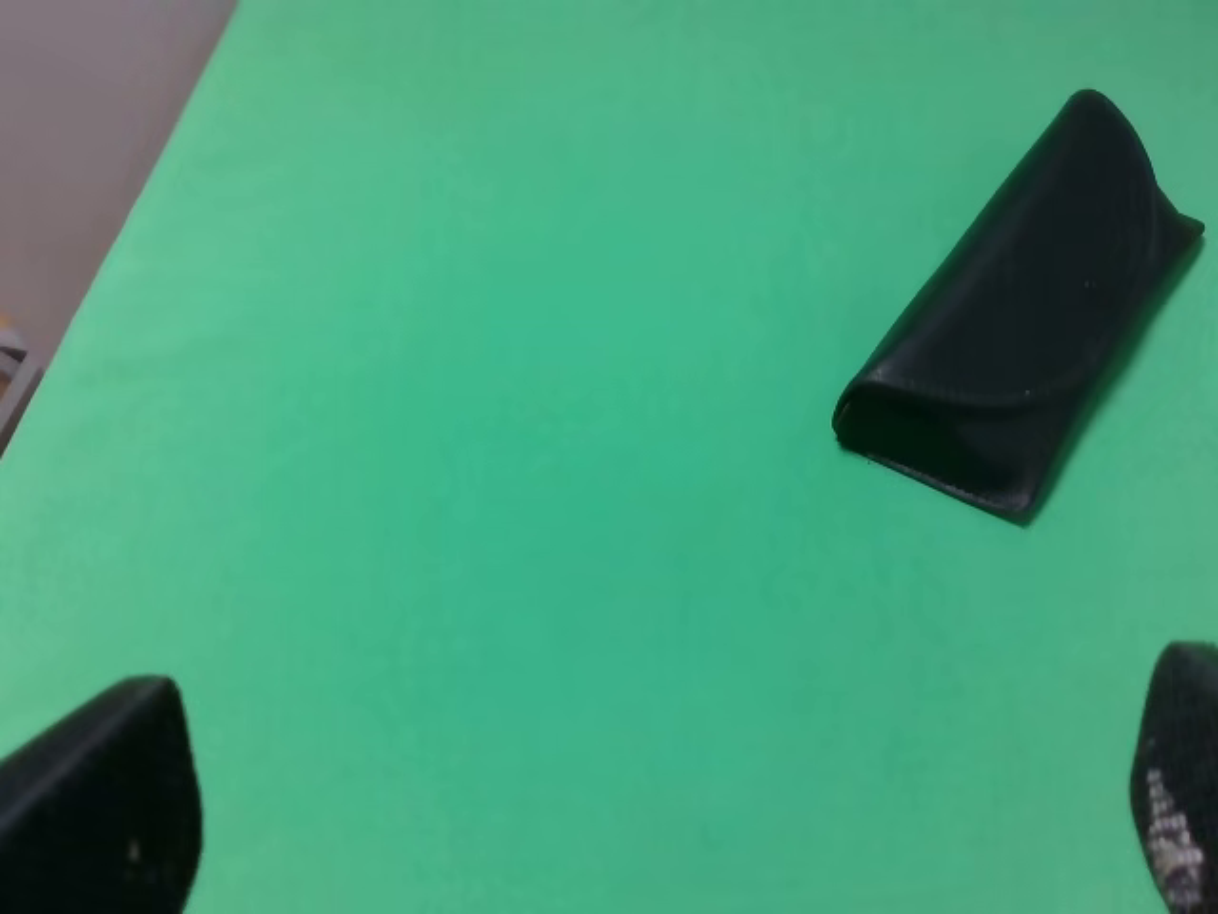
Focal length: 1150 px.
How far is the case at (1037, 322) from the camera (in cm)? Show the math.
Actual span: about 14.9 cm
Edges: (919, 481), (1152, 170)
Span in pixels = sqrt((1152 - 919)^2 + (481 - 170)^2) = 389 px
Depth = focal length * actual span / span in pixels = 1150 * 14.9 / 389 = 44.0 cm
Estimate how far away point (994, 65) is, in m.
0.540
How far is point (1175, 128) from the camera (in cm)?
51.3
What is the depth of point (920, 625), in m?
0.385
